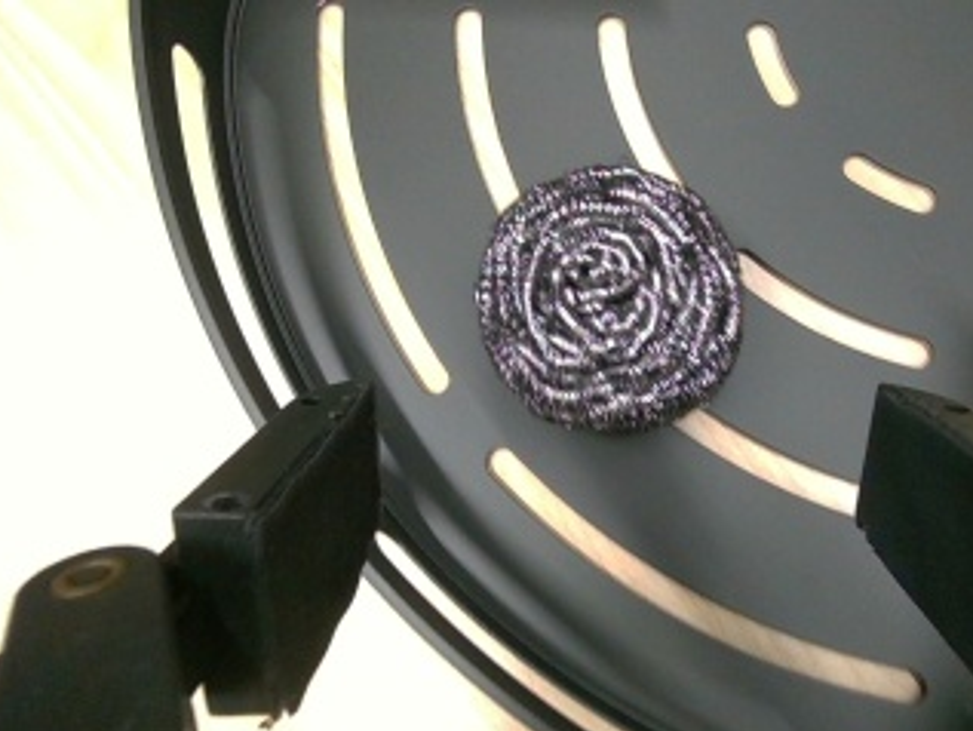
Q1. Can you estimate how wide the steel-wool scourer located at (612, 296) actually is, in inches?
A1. Roughly 2.2 in.

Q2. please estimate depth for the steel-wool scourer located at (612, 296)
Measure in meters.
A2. Roughly 0.136 m from the viewpoint.

